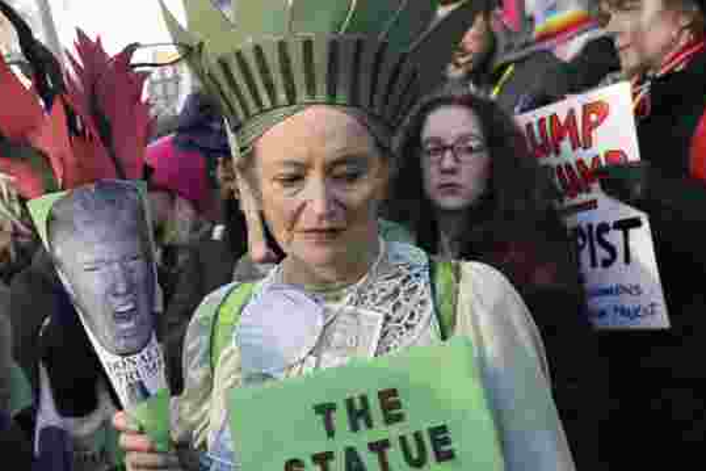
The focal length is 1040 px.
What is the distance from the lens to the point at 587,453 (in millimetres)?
2763

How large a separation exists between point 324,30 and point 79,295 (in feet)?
2.09

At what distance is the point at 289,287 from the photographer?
6.09 ft

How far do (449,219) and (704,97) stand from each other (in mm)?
786

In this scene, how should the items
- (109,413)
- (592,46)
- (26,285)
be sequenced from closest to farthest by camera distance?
(109,413), (26,285), (592,46)

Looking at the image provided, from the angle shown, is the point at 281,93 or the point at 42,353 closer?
the point at 281,93

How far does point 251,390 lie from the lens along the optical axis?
1564 mm

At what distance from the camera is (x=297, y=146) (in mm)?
1751

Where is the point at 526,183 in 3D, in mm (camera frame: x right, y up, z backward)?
(459, 137, -2868)

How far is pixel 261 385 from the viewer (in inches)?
62.6

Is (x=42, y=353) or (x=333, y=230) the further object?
(x=42, y=353)

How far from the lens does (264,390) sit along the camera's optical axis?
5.15ft

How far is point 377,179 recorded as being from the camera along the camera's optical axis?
5.90 feet

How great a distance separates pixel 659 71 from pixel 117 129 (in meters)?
1.80

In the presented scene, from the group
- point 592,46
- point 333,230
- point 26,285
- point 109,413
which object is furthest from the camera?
point 592,46

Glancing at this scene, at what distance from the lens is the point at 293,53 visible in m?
1.76

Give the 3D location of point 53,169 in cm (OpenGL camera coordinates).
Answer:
(-55, 12, -188)

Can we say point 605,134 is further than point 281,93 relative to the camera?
Yes

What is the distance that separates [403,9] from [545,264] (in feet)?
3.78

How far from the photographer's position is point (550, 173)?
3.08m

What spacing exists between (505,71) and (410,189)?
1939 mm

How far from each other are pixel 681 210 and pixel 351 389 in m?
1.56

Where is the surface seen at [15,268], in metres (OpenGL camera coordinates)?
(-1.28, -0.12, -3.85)
